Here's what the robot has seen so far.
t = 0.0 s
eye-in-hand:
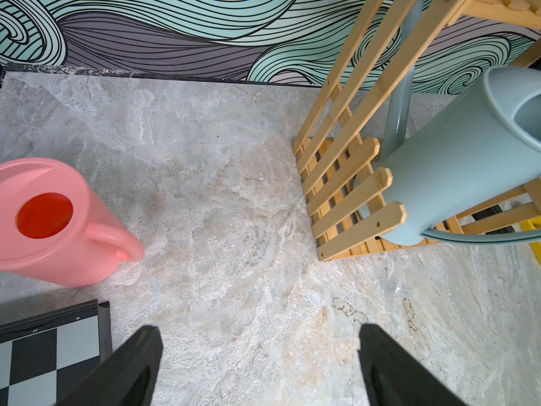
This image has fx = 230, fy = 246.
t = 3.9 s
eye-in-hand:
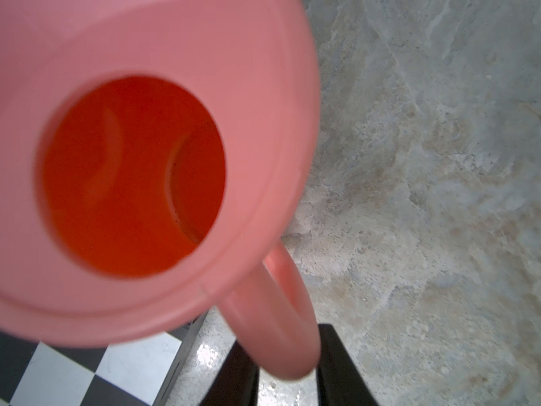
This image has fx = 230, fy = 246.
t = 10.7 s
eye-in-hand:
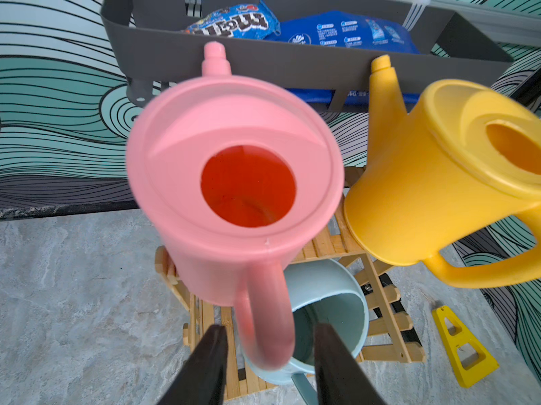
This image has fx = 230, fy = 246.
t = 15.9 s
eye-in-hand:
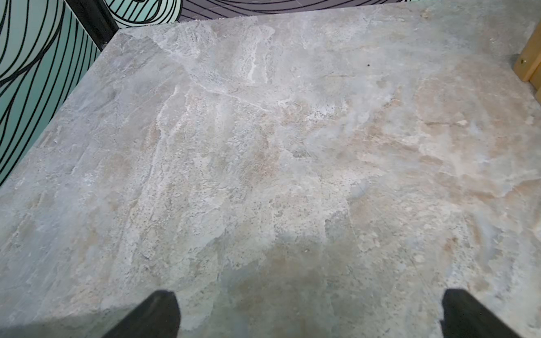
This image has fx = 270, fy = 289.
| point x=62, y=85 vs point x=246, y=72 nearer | Point x=246, y=72 |
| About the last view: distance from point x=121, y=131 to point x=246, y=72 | 129 millimeters |
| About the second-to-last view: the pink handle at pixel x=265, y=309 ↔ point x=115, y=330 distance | 432 millimeters |
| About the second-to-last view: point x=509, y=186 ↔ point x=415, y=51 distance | 230 millimeters |
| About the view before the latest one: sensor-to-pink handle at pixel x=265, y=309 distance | 85 millimeters |
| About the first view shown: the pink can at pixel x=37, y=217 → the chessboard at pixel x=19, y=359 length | 127 millimeters |
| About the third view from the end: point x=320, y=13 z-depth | 165 millimeters |
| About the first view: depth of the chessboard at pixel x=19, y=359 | 197 millimeters |
